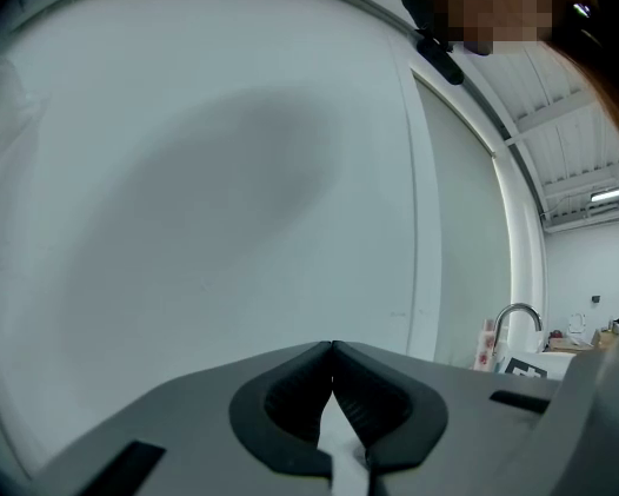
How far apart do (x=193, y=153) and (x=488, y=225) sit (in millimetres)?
1628

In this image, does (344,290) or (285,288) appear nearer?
(285,288)

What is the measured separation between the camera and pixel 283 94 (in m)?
0.279

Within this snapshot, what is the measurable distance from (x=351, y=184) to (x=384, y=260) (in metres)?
0.146

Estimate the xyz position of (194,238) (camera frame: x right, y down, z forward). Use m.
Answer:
(-0.143, -0.013, 0.207)

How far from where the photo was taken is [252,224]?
23.1cm

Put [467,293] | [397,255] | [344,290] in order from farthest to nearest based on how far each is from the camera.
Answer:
[467,293]
[397,255]
[344,290]

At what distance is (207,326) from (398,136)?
530 mm

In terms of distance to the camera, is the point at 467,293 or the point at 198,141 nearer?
the point at 198,141

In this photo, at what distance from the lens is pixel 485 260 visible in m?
0.813

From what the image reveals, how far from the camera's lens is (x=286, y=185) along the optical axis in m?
0.254

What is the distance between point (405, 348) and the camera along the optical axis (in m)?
0.280

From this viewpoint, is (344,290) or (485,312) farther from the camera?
(485,312)

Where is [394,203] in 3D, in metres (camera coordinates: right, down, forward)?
(0.166, -0.090, 0.320)

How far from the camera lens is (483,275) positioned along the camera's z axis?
77.9cm

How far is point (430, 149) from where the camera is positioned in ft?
1.342

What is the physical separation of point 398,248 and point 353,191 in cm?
13.4

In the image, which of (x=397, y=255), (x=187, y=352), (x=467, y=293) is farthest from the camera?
(x=467, y=293)

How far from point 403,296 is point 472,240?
899 millimetres

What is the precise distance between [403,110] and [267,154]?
445mm

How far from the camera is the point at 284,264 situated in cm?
23.6

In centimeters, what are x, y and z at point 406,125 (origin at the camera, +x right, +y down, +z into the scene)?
(25.4, -34.1, 38.9)

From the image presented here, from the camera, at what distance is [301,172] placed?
0.870 ft
